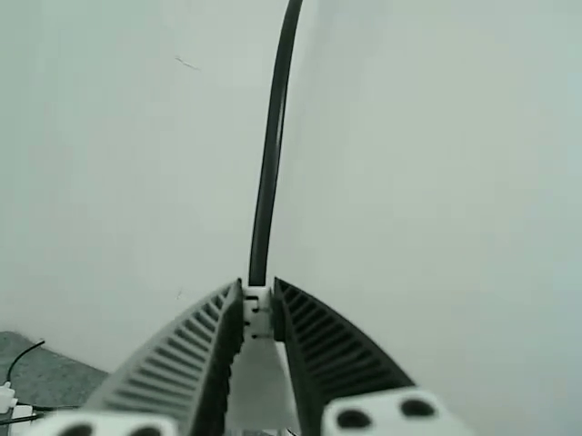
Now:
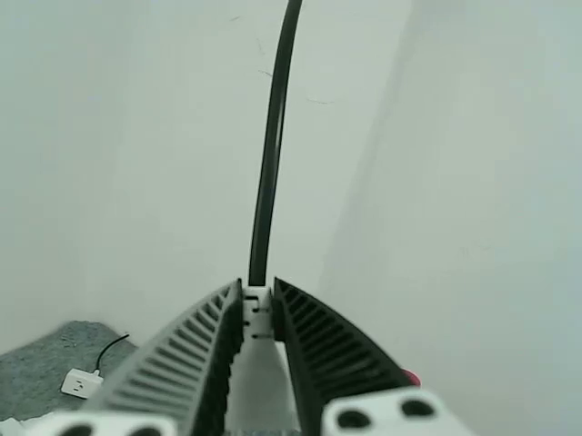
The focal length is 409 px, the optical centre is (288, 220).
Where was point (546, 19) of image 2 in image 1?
out of view
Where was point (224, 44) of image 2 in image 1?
[125, 24]
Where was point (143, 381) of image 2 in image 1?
on the gripper
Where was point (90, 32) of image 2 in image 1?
out of view
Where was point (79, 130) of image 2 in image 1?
out of view
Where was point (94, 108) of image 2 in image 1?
out of view
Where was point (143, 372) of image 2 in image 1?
on the gripper
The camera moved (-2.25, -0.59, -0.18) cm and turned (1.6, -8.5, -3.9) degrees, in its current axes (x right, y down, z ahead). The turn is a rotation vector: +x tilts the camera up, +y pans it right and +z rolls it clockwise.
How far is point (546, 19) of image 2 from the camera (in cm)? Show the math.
In image 1: out of view, so can't triangulate
Depth ≈ 47.2 cm
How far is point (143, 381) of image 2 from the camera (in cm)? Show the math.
In image 1: it moves with the camera, so can't triangulate
Depth ≈ 8.3 cm
